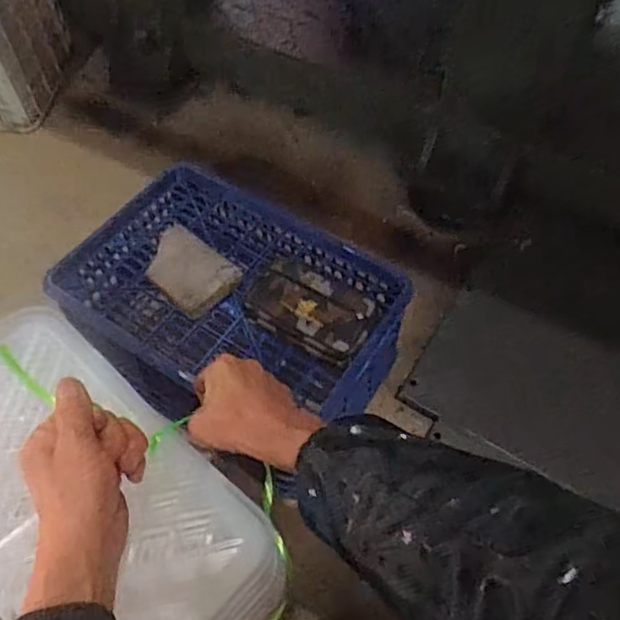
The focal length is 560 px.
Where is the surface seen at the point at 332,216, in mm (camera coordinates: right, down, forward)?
(48, -200, 1192)

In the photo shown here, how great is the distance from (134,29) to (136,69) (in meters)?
0.085

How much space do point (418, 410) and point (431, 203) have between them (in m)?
0.428

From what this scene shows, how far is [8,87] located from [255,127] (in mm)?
526

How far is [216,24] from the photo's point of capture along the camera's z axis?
1.278m

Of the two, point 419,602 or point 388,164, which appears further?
point 388,164

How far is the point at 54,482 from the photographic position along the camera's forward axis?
36.4 cm

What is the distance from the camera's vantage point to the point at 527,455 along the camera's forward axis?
103.1cm

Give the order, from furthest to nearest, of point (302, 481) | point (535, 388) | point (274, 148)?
point (274, 148) > point (535, 388) > point (302, 481)

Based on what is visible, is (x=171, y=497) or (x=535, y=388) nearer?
(x=171, y=497)

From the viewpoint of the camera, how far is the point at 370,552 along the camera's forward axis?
0.341m

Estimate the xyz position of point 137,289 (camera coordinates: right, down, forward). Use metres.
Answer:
(-0.260, -0.031, 0.837)

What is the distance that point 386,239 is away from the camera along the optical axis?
1170mm

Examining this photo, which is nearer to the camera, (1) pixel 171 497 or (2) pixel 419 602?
(2) pixel 419 602

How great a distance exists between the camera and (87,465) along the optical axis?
0.373 metres

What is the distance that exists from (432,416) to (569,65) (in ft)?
2.175

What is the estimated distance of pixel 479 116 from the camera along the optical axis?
1019mm

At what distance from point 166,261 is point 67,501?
19.88 inches

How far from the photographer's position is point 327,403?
72.5cm

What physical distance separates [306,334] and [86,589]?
0.444 m

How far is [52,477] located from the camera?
366 millimetres

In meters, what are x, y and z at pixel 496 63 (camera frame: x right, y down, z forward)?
(0.327, -0.432, 0.978)

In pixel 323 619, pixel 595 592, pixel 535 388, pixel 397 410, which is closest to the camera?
pixel 595 592
